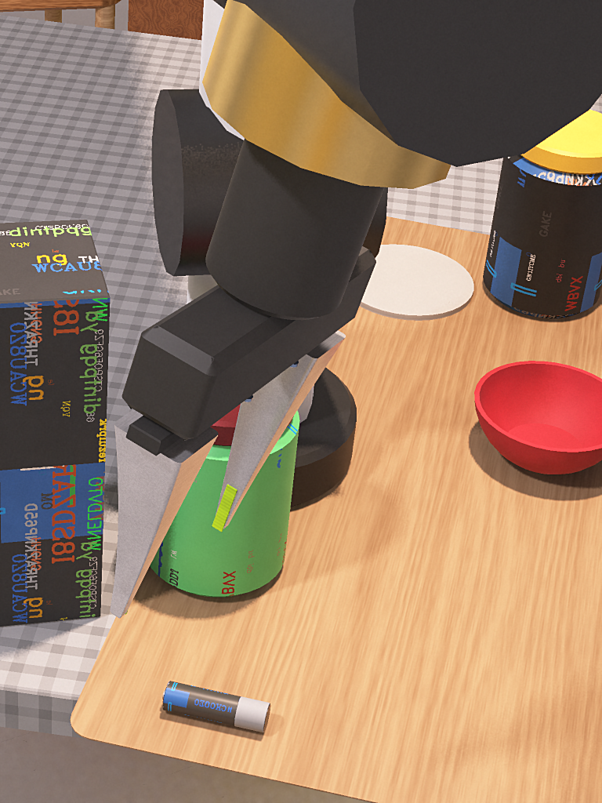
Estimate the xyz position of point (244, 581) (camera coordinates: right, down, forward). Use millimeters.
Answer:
(-29, 93, 896)

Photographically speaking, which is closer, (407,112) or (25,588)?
(407,112)

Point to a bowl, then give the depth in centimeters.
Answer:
[542, 416], 105.6 centimeters

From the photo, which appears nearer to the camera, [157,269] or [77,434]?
[77,434]

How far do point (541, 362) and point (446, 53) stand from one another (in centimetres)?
59.2

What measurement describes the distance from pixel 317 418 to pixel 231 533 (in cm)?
13.2

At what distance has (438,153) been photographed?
1.622ft

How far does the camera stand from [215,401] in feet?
1.799

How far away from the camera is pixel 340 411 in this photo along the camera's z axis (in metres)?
0.993

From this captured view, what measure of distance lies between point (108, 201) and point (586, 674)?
0.537 meters

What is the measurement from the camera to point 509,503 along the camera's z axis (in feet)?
3.259

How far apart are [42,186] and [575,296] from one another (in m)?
0.392

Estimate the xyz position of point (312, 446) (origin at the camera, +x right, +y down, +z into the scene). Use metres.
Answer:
(0.006, 0.025, 0.963)

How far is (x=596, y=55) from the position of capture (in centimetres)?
50.6

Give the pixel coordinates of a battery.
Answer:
(216, 706)

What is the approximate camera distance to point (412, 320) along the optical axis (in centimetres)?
114.7

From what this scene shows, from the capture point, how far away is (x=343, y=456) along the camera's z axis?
98.2cm

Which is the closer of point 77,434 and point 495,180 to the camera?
point 77,434

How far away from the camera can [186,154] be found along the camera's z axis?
0.857 m
